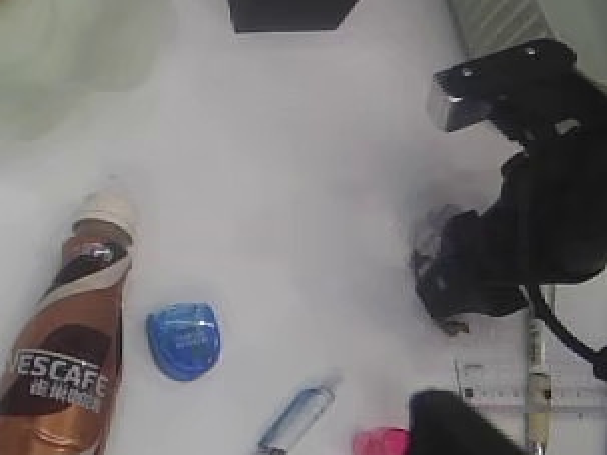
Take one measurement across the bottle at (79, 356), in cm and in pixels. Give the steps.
True size: about 5.2 cm
Edges: (16, 341), (121, 367)
Apparent size = sqrt((121 - 16)^2 + (367 - 341)^2) = 108 px
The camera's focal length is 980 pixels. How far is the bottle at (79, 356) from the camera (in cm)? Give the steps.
Distance from the camera = focal length * true size / apparent size = 980 * 5.2 / 108 = 47.2 cm
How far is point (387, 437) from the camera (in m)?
0.51
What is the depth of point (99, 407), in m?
0.46
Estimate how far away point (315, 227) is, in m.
0.58
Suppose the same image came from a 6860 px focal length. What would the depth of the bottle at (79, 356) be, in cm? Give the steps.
Distance from the camera = focal length * true size / apparent size = 6860 * 5.2 / 108 = 330.3 cm
